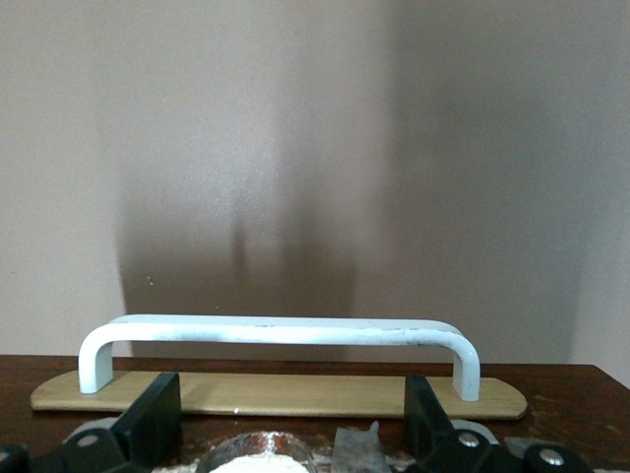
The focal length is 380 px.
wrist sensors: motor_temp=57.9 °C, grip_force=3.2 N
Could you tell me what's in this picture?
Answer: A pale, bent bar on a flat tan plate with rounded ends sits on a dark brown wooden surface against a plain wall, with black gripper parts at the bottom edge.
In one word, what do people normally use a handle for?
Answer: Gripping
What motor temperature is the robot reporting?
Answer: The motor temperature reads 57.9 °C.
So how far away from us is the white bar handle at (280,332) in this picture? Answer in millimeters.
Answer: ~156 mm.
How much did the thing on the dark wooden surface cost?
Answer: Can't tell from a photo.
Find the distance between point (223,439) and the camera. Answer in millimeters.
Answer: ~140 mm.
